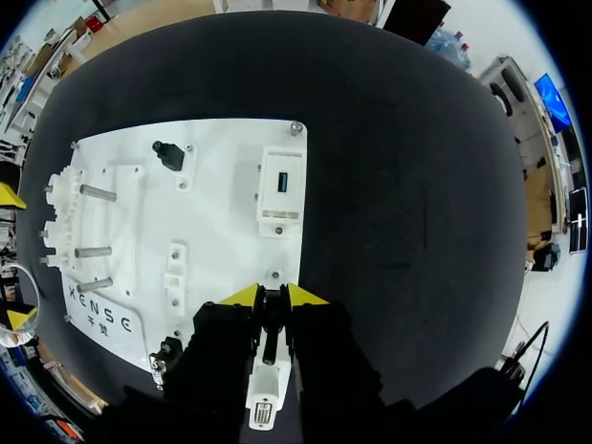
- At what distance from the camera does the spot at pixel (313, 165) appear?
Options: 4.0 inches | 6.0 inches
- 6.0 inches
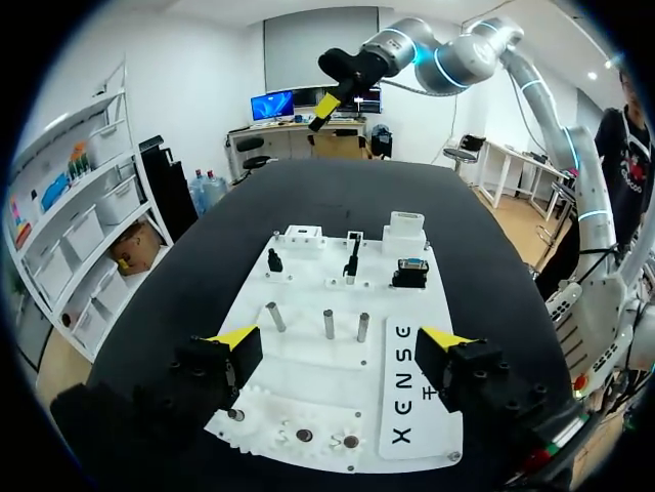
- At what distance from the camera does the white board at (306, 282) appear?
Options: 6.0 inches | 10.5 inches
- 10.5 inches
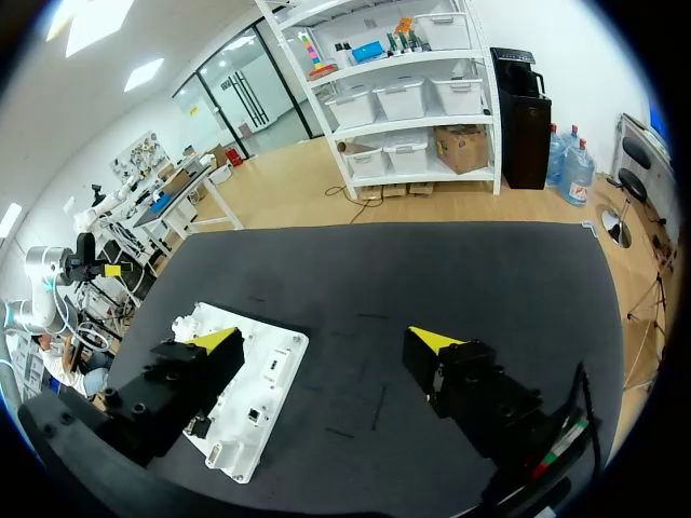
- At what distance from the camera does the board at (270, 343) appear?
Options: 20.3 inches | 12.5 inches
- 12.5 inches
